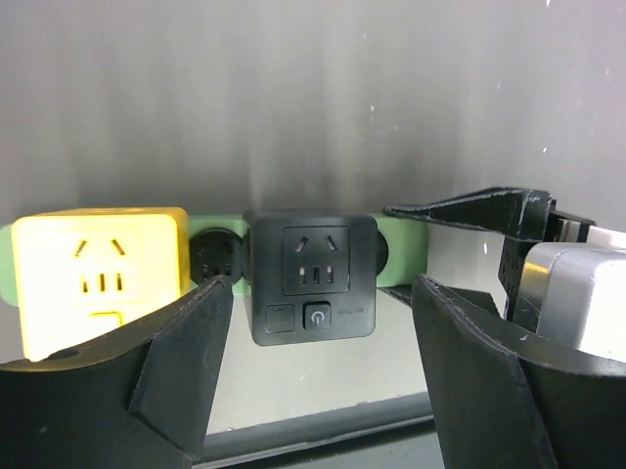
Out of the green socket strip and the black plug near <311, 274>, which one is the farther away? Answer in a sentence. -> The green socket strip lies farther out.
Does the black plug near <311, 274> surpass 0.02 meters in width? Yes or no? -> Yes.
